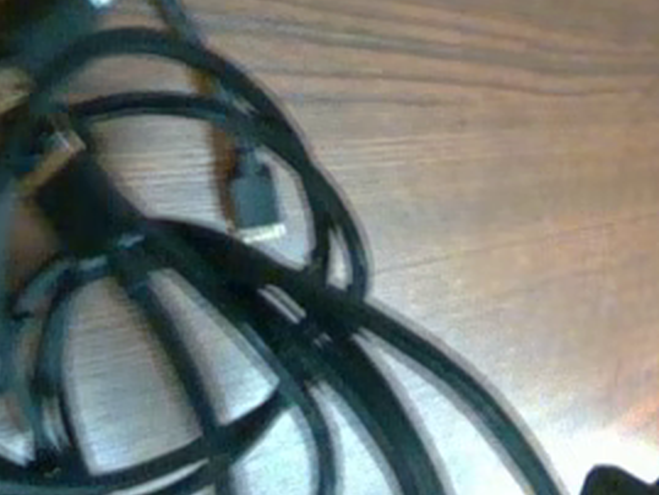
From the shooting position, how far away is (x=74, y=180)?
190 mm

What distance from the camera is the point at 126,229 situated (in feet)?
0.614

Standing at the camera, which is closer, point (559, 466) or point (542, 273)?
point (542, 273)

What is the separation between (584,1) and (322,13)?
0.565ft

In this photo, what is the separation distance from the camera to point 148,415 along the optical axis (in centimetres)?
25.9

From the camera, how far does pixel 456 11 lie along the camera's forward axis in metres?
0.316

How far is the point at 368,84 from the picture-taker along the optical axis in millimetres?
291

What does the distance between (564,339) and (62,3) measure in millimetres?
363

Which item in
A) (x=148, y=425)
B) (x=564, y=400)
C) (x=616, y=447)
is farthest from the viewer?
(x=616, y=447)

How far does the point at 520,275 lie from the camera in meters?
0.413

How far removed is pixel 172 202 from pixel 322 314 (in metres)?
0.076

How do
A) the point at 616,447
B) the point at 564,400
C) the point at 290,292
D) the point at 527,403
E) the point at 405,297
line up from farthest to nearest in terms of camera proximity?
the point at 616,447
the point at 564,400
the point at 527,403
the point at 405,297
the point at 290,292

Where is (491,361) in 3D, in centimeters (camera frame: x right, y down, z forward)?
(7.9, 5.7, 41.5)

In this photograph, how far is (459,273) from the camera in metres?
0.371

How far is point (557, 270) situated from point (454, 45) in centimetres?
16.7

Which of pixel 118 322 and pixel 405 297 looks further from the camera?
pixel 405 297

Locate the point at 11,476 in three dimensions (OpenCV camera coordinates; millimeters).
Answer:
(-86, 62, 207)

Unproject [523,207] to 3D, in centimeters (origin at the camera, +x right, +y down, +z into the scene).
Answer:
(9.1, -2.0, 39.6)

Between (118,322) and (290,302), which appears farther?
(118,322)

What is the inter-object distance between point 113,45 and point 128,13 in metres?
0.016

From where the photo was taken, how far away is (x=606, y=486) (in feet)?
0.318

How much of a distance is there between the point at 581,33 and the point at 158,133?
242 mm

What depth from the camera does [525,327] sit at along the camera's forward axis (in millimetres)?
433
